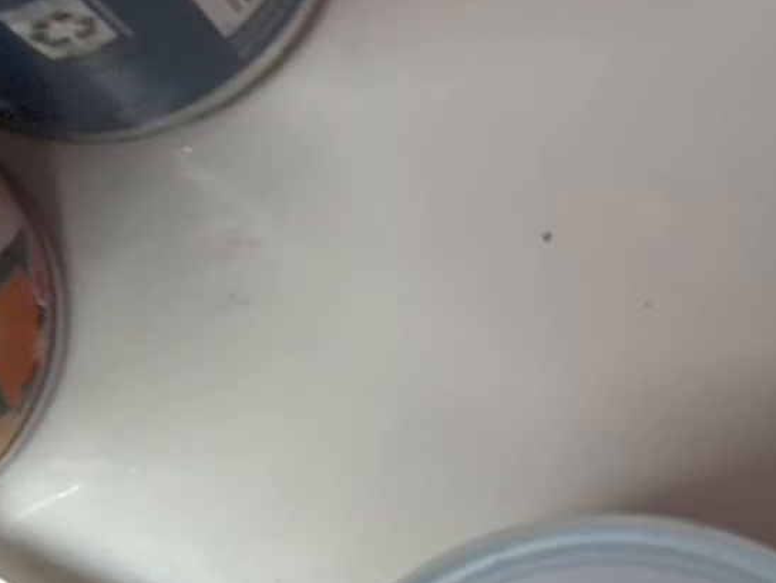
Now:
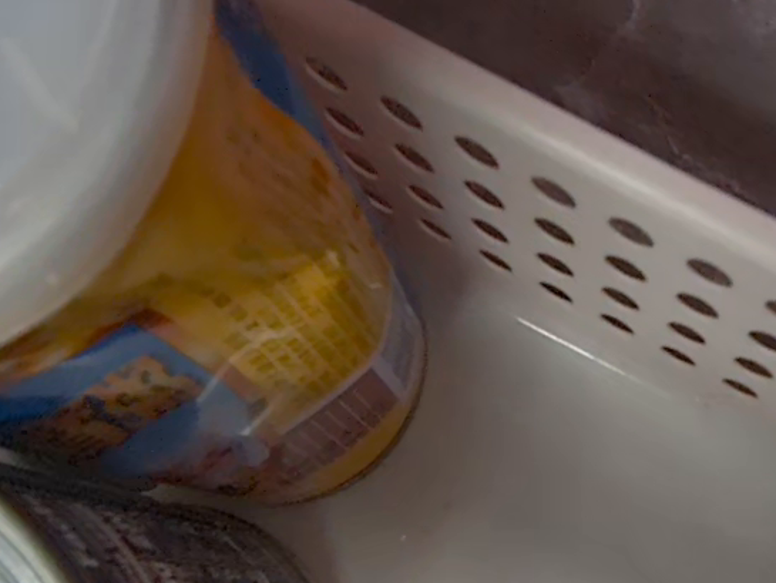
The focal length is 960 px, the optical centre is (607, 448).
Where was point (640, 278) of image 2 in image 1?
out of view
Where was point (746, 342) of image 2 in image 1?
out of view
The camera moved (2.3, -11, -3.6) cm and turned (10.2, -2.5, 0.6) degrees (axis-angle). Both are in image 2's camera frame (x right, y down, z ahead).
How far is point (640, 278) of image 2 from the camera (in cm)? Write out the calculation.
Same point in image 1: out of view, so can't triangulate
Depth by eye ≈ 17.7 cm
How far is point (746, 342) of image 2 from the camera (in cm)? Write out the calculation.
Same point in image 1: out of view, so can't triangulate
Depth by eye ≈ 17.8 cm
